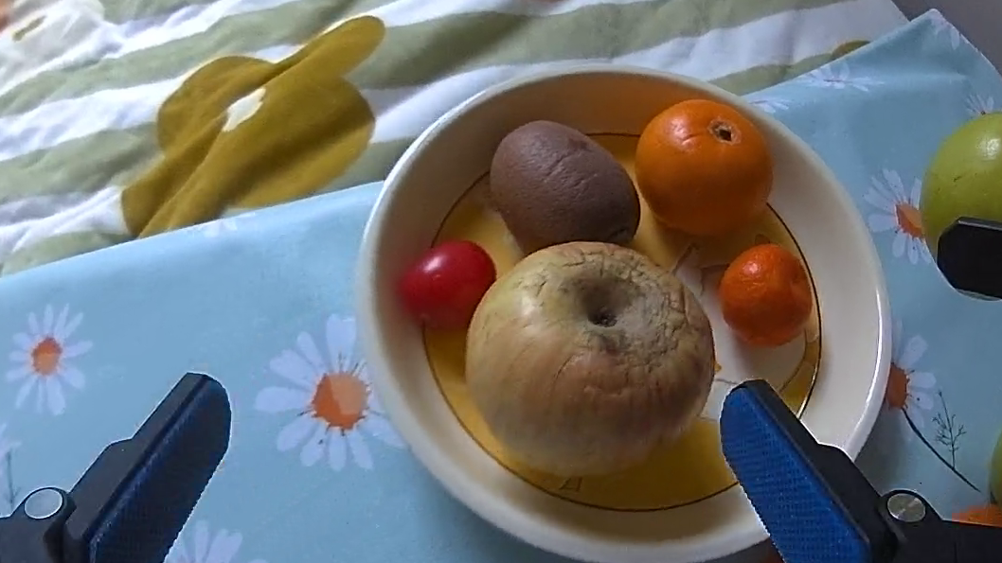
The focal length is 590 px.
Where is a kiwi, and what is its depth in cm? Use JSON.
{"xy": [563, 184], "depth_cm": 20.4}
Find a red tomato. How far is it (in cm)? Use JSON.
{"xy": [447, 284], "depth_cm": 19.5}
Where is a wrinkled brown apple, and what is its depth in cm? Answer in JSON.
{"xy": [589, 360], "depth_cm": 13.9}
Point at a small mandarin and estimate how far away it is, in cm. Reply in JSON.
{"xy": [764, 295], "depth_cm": 18.5}
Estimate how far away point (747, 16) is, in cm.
59.2
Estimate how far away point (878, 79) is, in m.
0.311
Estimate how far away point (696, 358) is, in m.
0.145
